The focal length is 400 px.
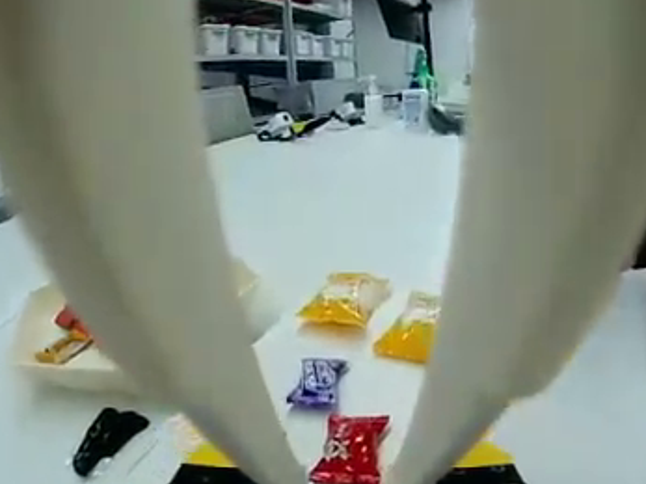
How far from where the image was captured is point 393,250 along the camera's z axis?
37.8 cm

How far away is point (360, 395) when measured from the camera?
20.5 centimetres

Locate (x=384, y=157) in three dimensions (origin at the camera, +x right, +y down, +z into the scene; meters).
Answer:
(0.129, -0.181, 0.817)

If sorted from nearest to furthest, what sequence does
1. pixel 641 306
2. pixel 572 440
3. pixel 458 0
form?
pixel 572 440
pixel 641 306
pixel 458 0

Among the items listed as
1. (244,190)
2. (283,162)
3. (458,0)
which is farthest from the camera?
(458,0)

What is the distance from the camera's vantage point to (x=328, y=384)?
204 mm

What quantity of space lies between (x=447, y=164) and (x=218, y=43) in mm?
2580

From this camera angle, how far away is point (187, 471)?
0.255 ft

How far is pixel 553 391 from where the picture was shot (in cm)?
18.3

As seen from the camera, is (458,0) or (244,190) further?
(458,0)

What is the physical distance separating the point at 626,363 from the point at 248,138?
4.299 ft

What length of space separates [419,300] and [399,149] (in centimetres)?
69.3

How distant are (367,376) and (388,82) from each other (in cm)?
441.3

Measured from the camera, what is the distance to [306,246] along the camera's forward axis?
40.3cm

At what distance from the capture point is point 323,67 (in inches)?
151.91

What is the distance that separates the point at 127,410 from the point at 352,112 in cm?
144.2

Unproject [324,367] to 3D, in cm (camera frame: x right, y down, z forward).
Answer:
(0.1, 7.2, 21.7)

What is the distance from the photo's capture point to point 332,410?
0.639ft

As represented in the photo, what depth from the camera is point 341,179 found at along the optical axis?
2.166 feet

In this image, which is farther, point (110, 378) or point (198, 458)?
point (110, 378)

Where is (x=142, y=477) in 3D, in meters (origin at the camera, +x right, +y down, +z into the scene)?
(-0.092, 0.115, 0.155)

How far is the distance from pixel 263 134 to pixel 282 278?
40.15 inches

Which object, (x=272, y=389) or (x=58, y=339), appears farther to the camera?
(x=58, y=339)
